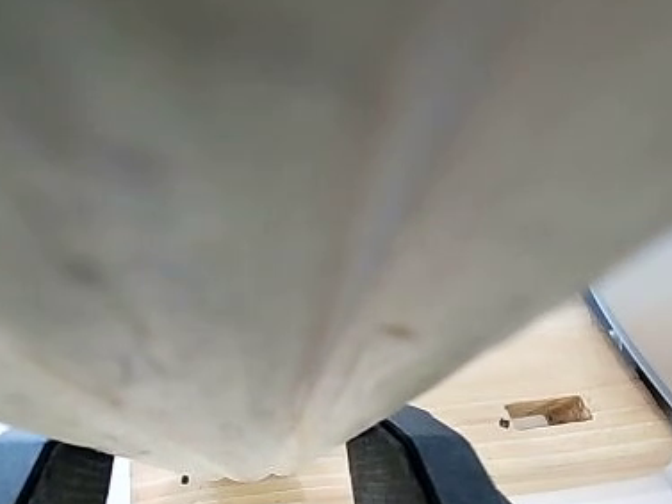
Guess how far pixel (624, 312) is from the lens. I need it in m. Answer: 0.263 metres.
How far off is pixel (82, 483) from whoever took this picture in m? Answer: 0.074 metres.
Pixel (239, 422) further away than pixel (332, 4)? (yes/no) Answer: Yes.
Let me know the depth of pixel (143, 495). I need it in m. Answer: 0.180 metres.
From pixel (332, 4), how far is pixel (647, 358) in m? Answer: 0.255 metres.
